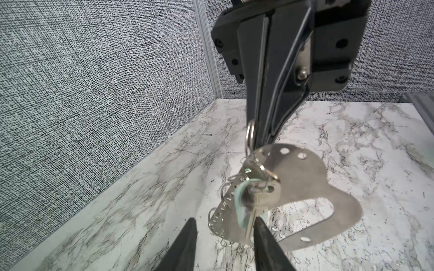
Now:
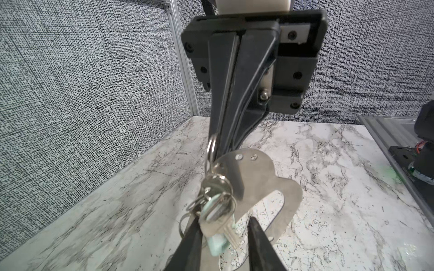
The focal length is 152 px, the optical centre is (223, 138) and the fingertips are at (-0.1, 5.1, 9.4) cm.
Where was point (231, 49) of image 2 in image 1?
[261, 32]
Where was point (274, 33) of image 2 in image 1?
[309, 2]
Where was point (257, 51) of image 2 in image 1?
[289, 27]
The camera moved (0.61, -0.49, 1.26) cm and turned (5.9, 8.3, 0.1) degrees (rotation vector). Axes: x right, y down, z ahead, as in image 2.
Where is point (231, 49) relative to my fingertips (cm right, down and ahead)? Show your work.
Same point in image 1: (261, 32)
Lens distortion: small
Without the rotation = (261, 32) rotated by (-5.9, -8.3, -0.1) degrees = (237, 56)
Shift in y = 56 - 49 = 7 px, too small to triangulate
Estimated depth ~ 9.6 cm
Right of the camera ~ 0.5 cm
Down from the camera ~ -5.3 cm
From the fingertips = (right, down, depth) - fingertips = (0.5, -5.3, 9.6) - (-0.1, 5.1, 9.4) = (0.6, -10.4, 0.2) cm
Is that point where the fingertips would close? no
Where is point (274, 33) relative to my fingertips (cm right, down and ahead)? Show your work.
Same point in image 1: (309, 2)
Lens distortion: small
Without the rotation = (309, 2) rotated by (-5.9, -8.3, -0.1) degrees = (277, 35)
Shift in x = 277 - 274 = 3 px, too small to triangulate
Estimated depth ~ 9.2 cm
Right of the camera ~ 3.1 cm
Down from the camera ~ -6.0 cm
From the fingertips = (right, down, depth) - fingertips = (3.1, -6.0, 9.2) - (-0.1, 5.1, 9.4) = (3.2, -11.1, -0.2) cm
Is that point where the fingertips would close? no
